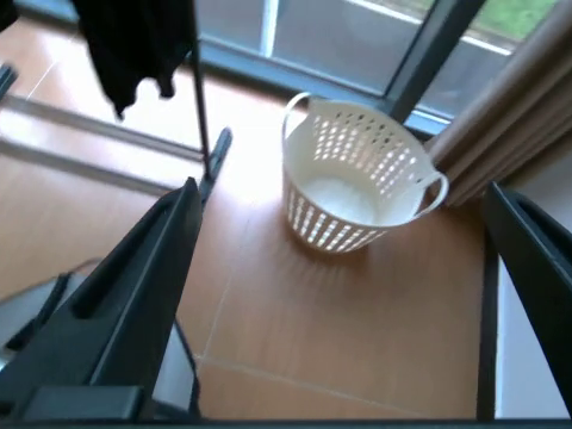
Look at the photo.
> What is the distance between the camera and the spot at pixel (473, 160)?
115.4 centimetres
> What is the distance between the camera and the spot at pixel (499, 284)?
129.1 centimetres
> What is the distance between the camera and the spot at pixel (548, 55)?
78.4 centimetres
> What is the distance between the camera and the spot at pixel (298, 331)?
113.8 centimetres
